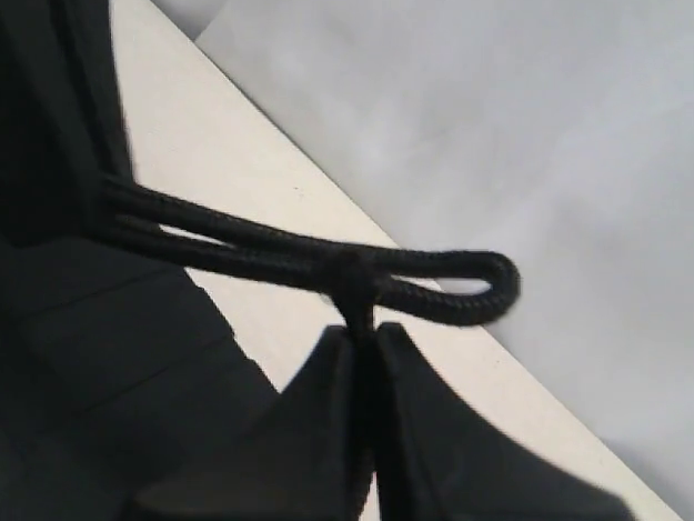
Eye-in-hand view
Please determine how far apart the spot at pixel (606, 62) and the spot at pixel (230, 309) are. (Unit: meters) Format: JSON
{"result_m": 0.268}
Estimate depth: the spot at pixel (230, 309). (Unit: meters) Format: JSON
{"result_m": 0.314}
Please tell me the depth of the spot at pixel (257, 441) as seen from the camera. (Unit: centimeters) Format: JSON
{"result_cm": 7.3}
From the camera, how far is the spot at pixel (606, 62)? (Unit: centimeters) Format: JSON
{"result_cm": 32.9}
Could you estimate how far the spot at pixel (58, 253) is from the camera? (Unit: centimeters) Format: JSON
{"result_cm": 20.2}
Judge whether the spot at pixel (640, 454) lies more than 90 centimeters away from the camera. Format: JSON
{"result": false}
